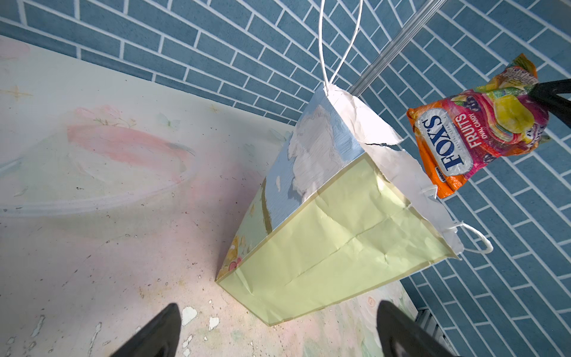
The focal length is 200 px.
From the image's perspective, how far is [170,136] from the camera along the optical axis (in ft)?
1.271

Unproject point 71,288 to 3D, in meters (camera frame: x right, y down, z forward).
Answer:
(-0.220, 0.096, 0.211)

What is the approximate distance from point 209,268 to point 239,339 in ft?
0.331

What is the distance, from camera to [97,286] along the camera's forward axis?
0.732 feet

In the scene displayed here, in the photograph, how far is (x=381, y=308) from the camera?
0.088 metres

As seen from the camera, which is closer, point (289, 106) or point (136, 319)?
point (136, 319)

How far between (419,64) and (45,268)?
3.100 ft

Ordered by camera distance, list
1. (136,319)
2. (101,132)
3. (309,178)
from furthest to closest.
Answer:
1. (101,132)
2. (136,319)
3. (309,178)

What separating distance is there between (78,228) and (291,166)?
261 millimetres

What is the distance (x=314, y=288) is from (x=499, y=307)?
0.683 meters

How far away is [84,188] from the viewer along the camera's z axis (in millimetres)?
262

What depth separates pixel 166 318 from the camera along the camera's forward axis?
81 mm

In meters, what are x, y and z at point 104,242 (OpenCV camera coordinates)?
(-0.215, 0.059, 0.247)

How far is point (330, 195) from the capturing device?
0.568 feet

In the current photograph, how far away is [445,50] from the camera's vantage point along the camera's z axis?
23.64 inches

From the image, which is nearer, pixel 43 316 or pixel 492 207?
pixel 43 316

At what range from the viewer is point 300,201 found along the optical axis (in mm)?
191
